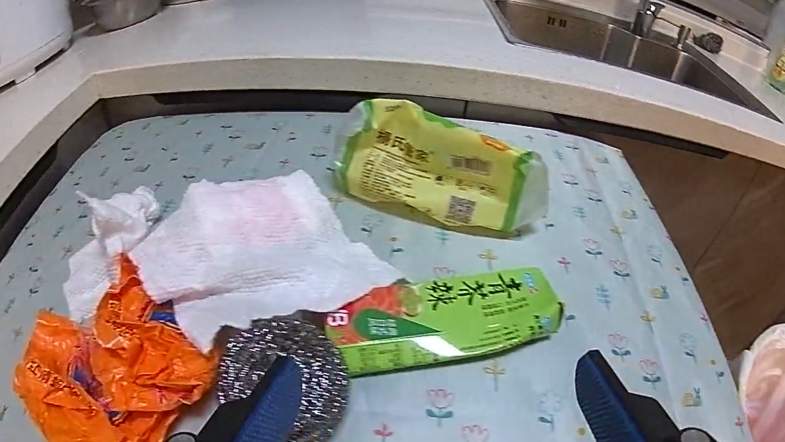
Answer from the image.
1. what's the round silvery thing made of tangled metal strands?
It's a steel wool scouring pad.
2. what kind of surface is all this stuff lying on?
It's a table with a pale blue floral-patterned cover.
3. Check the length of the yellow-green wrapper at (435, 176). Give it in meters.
about 0.171 m
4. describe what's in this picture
A kitchen scene with used paper towels, a crumpled orange wrapper, a metal scourer, a green carton and a yellow-green plastic package in front of a counter with a sink.
